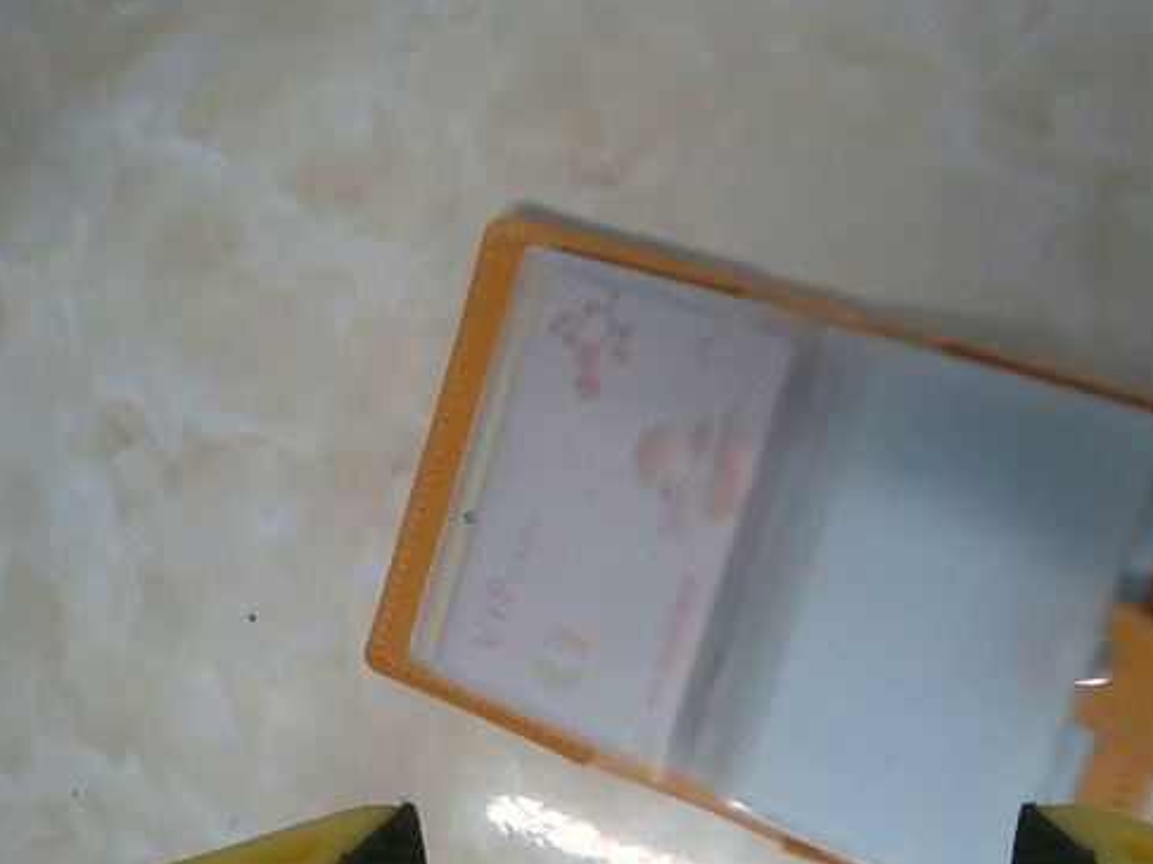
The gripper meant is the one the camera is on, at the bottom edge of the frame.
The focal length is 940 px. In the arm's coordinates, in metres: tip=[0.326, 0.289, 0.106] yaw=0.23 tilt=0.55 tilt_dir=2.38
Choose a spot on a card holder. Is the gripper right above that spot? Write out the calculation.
Card holder: pixel (810, 608)
Going straight down, the gripper lands at: (858, 692)
Gap right in the picture ≈ -0.009 m
Gap up in the picture ≈ 0.014 m
Picture right, in the arm's axes = (cos(yaw), sin(yaw)) = (cos(0.23), sin(0.23)) = (0.974, 0.228)
Picture up, in the arm's axes = (-sin(yaw), cos(yaw)) = (-0.228, 0.974)
Move = gap right × picture right + gap up × picture up = -0.009 × (0.974, 0.228) + 0.014 × (-0.228, 0.974) = (-0.012, 0.012) m
Target = tip + move = (0.326, 0.289) + (-0.012, 0.012) = (0.314, 0.301) m
Length of the move = √((-0.012)² + 0.012²) = 0.017 m
Lined up (within 0.02 m)? 0.017 < 0.02, so yes
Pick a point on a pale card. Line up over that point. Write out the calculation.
Pale card: pixel (610, 528)
Going straight down, the gripper lands at: (858, 692)
Gap right in the picture ≈ -0.050 m
Gap up in the picture ≈ 0.029 m
Picture right, in the arm's axes = (cos(yaw), sin(yaw)) = (cos(0.23), sin(0.23)) = (0.974, 0.228)
Picture up, in the arm's axes = (-sin(yaw), cos(yaw)) = (-0.228, 0.974)
Move = gap right × picture right + gap up × picture up = -0.050 × (0.974, 0.228) + 0.029 × (-0.228, 0.974) = (-0.055, 0.017) m
Target = tip + move = (0.326, 0.289) + (-0.055, 0.017) = (0.271, 0.306) m
Length of the move = √((-0.055)² + 0.017²) = 0.058 m
Lined up already (within 0.02 m)? 0.058 ≥ 0.02, so no
